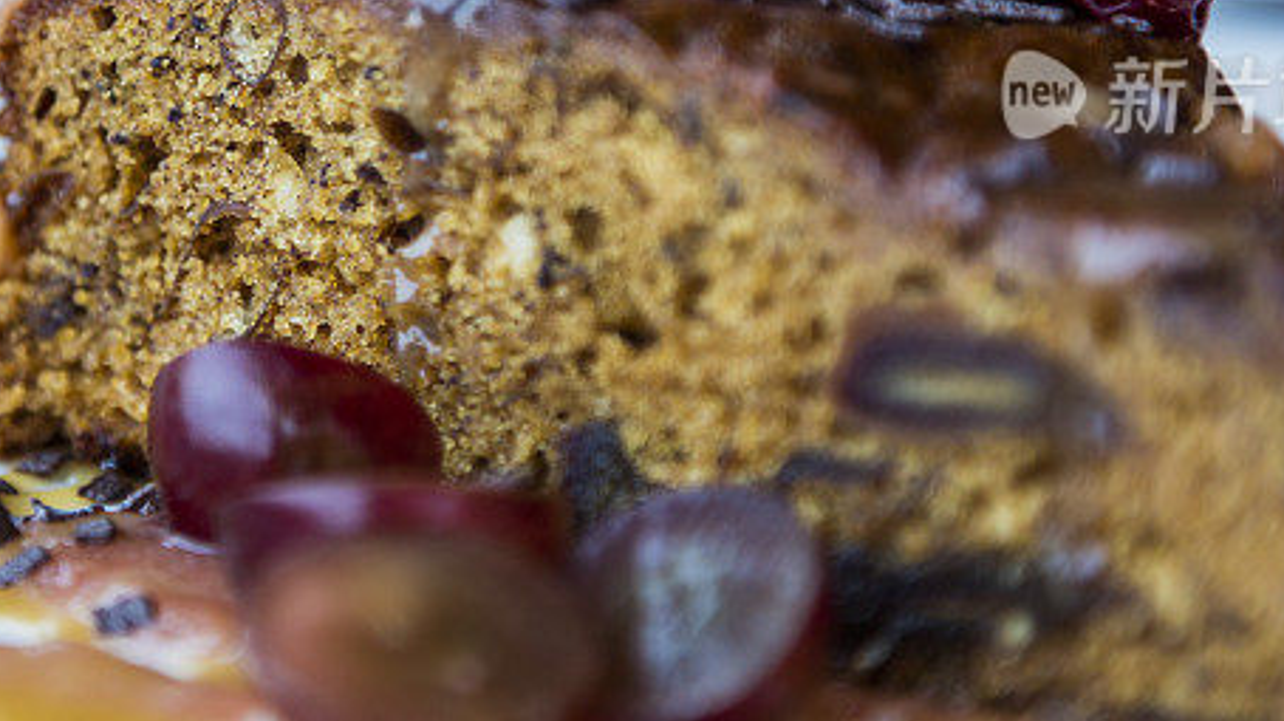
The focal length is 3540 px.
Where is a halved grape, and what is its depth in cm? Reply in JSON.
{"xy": [419, 646], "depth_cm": 18.5}
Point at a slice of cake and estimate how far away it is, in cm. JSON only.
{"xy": [779, 196], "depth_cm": 20.1}
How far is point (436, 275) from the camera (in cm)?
21.9
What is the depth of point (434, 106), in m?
0.215
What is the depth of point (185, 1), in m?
0.225
